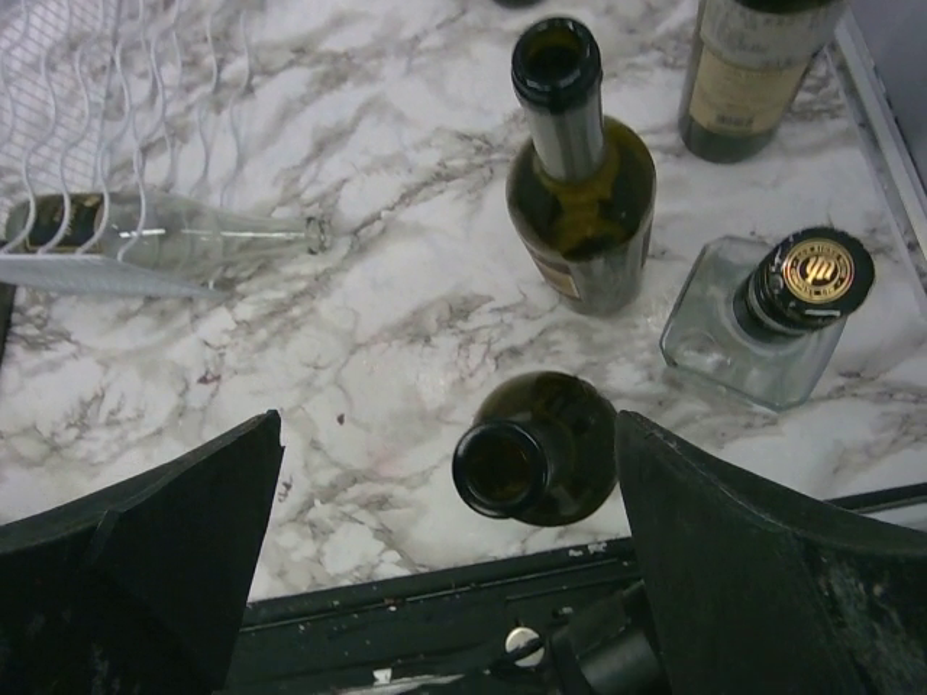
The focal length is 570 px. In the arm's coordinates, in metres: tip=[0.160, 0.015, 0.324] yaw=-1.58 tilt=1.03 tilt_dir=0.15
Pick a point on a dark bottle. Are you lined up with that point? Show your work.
Dark bottle: pixel (536, 462)
Spot straight below the gripper: (468, 426)
Offset right in the image ≈ 0.020 m
Offset up in the image ≈ -0.011 m
Image right, in the arm's axes = (cos(yaw), sin(yaw)) = (cos(-1.58), sin(-1.58)) = (-0.009, -1.000)
Image up, in the arm's axes = (-sin(yaw), cos(yaw)) = (1.000, -0.009)
Move = offset right × image right + offset up × image up = 0.020 × (-0.009, -1.000) + (-0.011) × (1.000, -0.009) = (-0.011, -0.020) m
Target = tip + move = (0.160, 0.015) + (-0.011, -0.020) = (0.149, -0.005) m
Length of the move = √((-0.011)² + (-0.020)²) = 0.023 m
Lined up (within 0.02 m)? 0.023 ≥ 0.02, so no
